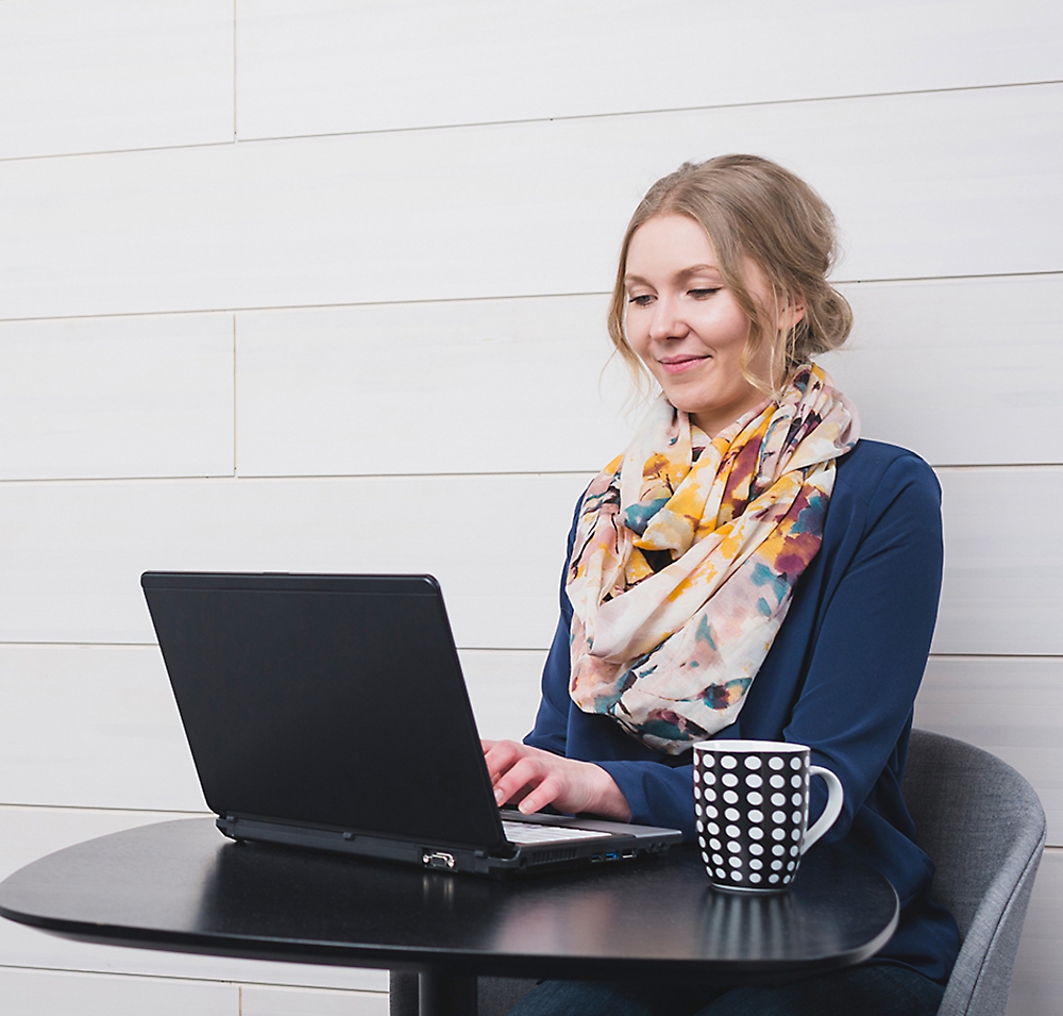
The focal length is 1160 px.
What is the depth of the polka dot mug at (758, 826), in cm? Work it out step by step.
Edges: (767, 741), (767, 893)
True size ≈ 11.4 cm
Size in pixels = 893 - 741 = 152 px
Depth = focal length · true size / size in pixels = 1160 · 11.4 / 152 = 87.0 cm
